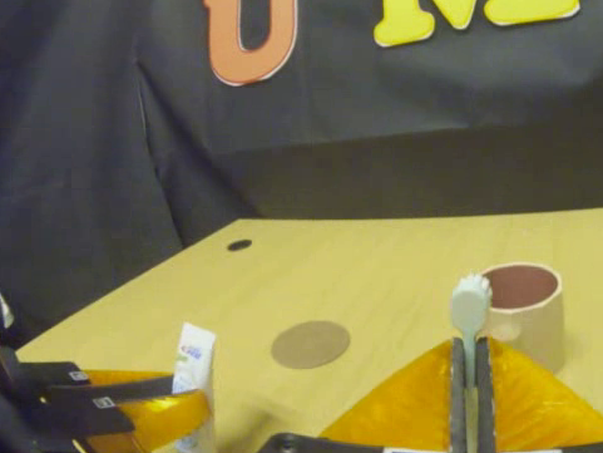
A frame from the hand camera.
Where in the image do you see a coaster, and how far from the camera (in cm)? (310,344), 43.5 centimeters
